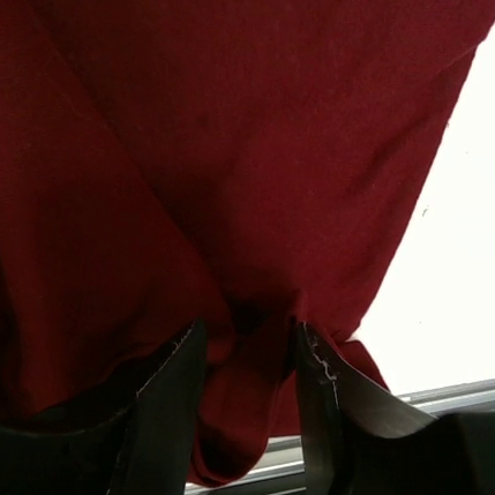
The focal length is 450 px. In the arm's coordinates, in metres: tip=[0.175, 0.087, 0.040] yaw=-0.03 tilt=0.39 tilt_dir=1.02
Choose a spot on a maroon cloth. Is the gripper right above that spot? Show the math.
Maroon cloth: at (189, 173)
Where the gripper would land: (238, 290)
Gap right in the image ≈ -0.014 m
Gap up in the image ≈ 0.047 m
Image right, in the arm's axes = (cos(yaw), sin(yaw)) = (cos(-0.03), sin(-0.03)) = (1.000, -0.030)
Image up, in the arm's axes = (-sin(yaw), cos(yaw)) = (0.030, 1.000)
Move = gap right × image right + gap up × image up = -0.014 × (1.000, -0.030) + 0.047 × (0.030, 1.000) = (-0.013, 0.047) m
New position = tip + move = (0.175, 0.087) + (-0.013, 0.047) = (0.162, 0.134) m
Distance to move = √((-0.013)² + 0.047²) = 0.049 m
Lined up (within 0.02 m)? 0.049 ≥ 0.02, so no
